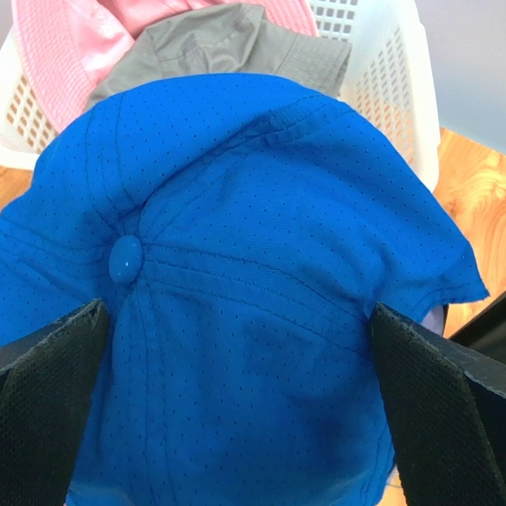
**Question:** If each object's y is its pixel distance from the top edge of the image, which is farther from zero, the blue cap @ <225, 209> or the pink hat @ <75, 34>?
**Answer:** the blue cap

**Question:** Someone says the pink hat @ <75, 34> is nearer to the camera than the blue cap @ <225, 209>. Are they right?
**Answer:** no

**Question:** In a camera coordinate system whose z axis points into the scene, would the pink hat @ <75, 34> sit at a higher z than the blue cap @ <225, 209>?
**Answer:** yes

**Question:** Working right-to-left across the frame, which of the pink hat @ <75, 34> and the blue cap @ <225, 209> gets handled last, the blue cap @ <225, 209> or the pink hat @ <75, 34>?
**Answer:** the pink hat

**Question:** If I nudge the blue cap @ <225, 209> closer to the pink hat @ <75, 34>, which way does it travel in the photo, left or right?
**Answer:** left

